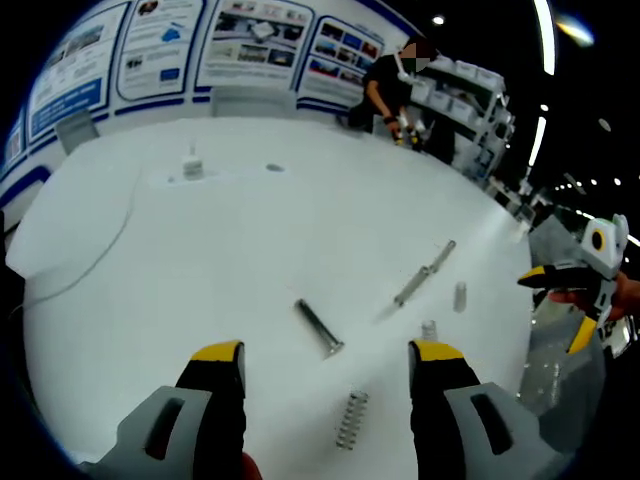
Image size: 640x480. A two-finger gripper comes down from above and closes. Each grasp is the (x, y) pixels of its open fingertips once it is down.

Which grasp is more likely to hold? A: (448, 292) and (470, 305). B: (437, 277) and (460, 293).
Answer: A

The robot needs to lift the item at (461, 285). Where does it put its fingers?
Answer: [[444, 286], [474, 306]]

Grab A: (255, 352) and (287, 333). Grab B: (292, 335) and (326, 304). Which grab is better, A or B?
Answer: B

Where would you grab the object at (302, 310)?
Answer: [[302, 336], [328, 318]]

